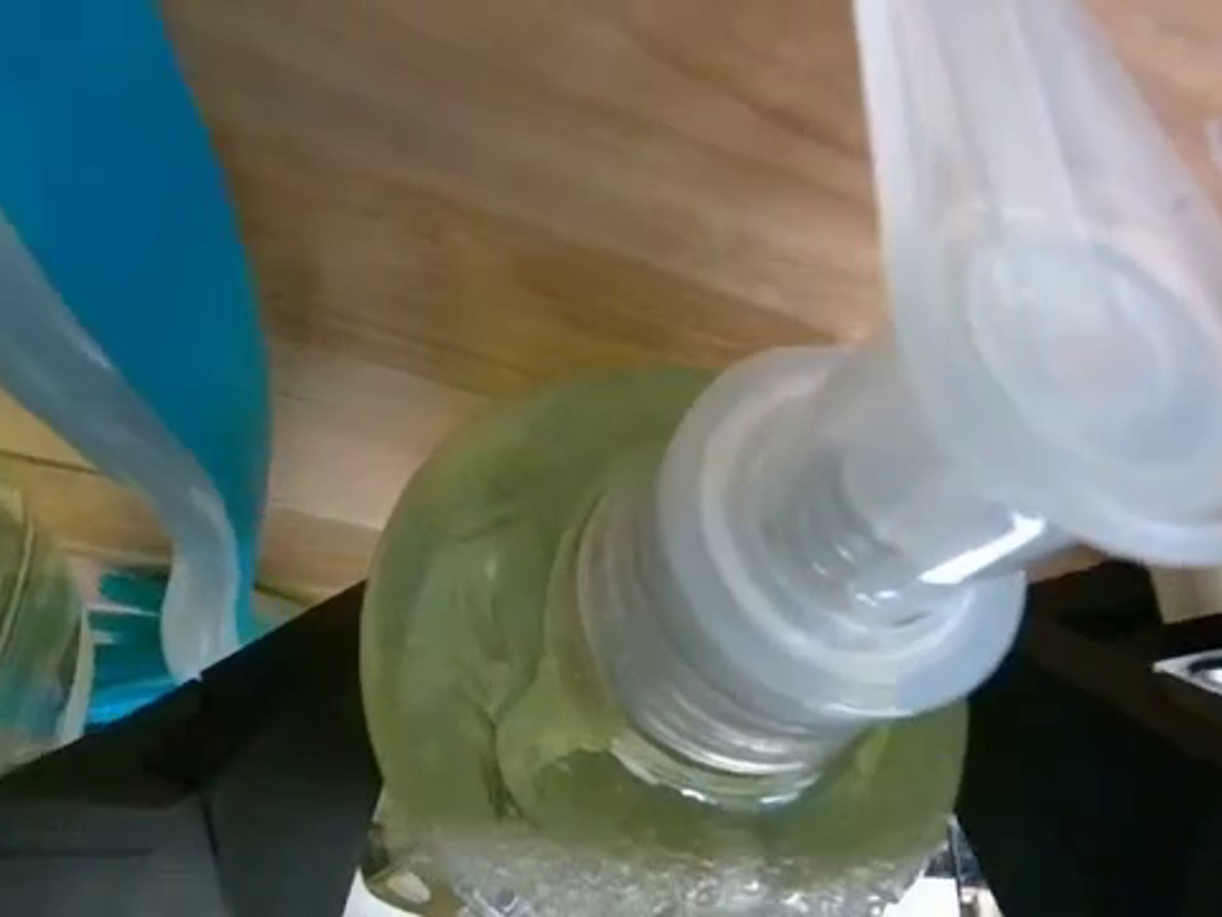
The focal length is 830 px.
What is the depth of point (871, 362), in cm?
6.1
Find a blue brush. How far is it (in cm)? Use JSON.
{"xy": [138, 281], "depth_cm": 7.4}
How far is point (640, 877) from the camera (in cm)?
7.2
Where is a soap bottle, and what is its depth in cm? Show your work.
Pixel: (645, 666)
Edge pixels: (434, 869), (1179, 163)
Apparent size = sqrt((1179 - 434)^2 + (869 - 163)^2) = 1026 px
Real size: about 8.6 cm
Depth = focal length * real size / apparent size = 830 * 8.6 / 1026 = 7.0 cm
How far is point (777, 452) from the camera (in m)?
0.063
